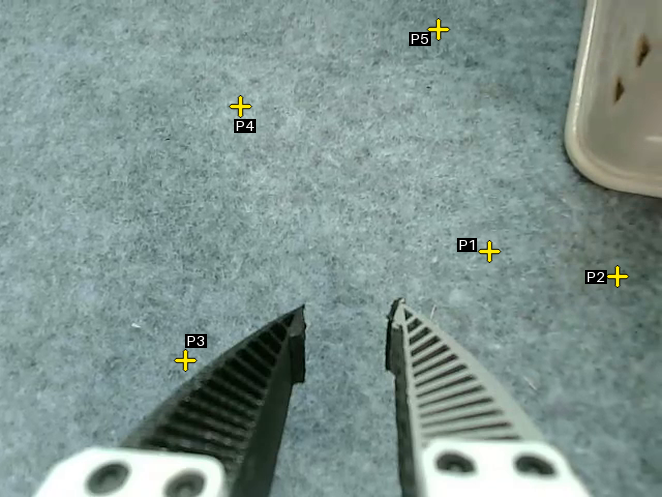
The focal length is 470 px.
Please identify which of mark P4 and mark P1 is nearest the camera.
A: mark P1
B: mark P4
A
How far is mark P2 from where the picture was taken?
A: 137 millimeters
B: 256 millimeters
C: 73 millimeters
A
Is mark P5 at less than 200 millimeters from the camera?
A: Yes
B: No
A
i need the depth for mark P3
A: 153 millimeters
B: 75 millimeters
A
